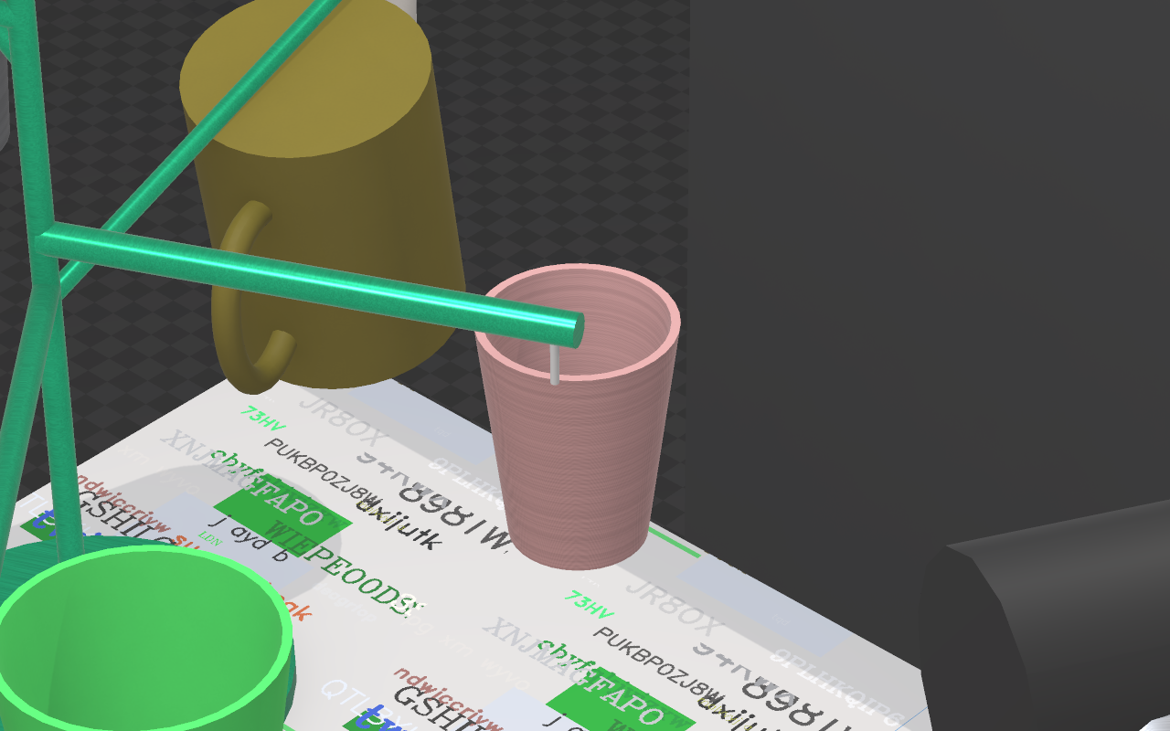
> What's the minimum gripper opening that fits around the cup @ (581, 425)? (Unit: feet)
0.2 ft
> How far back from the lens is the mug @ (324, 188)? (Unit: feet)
4.7 ft
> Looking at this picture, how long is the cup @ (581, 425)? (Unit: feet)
0.3 ft
